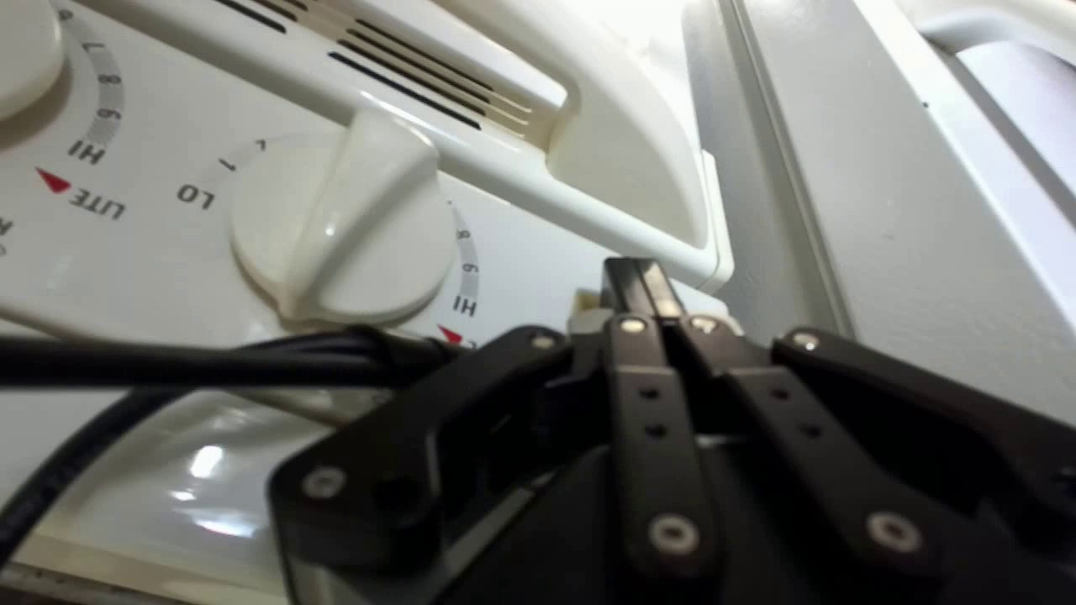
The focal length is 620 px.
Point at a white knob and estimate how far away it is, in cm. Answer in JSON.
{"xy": [341, 213], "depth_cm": 13.8}
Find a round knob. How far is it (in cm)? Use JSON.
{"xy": [31, 40], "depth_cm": 13.0}
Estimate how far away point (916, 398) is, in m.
0.103
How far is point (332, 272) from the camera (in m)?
0.136
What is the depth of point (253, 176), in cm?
14.1
